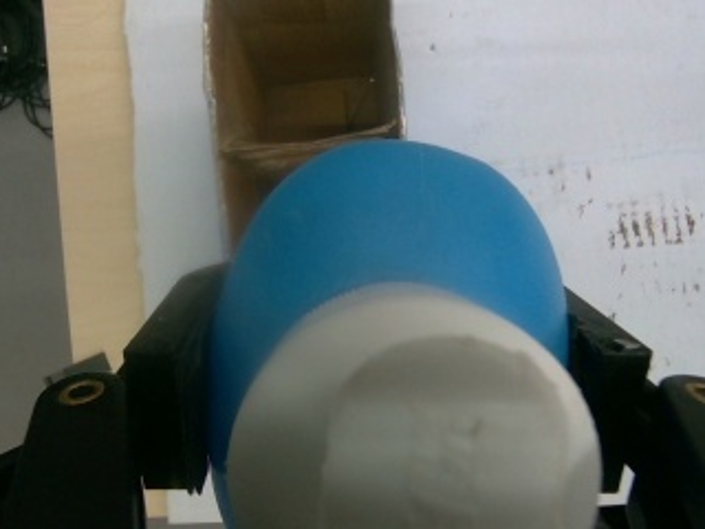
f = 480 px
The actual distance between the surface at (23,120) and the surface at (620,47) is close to 1218 millimetres.
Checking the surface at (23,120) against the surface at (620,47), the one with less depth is the surface at (620,47).
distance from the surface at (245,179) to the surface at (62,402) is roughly 253 millimetres
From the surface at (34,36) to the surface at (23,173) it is 321 millimetres.
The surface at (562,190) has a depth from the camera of 427 millimetres.
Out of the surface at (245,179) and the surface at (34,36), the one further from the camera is the surface at (34,36).
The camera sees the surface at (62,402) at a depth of 64 millimetres.
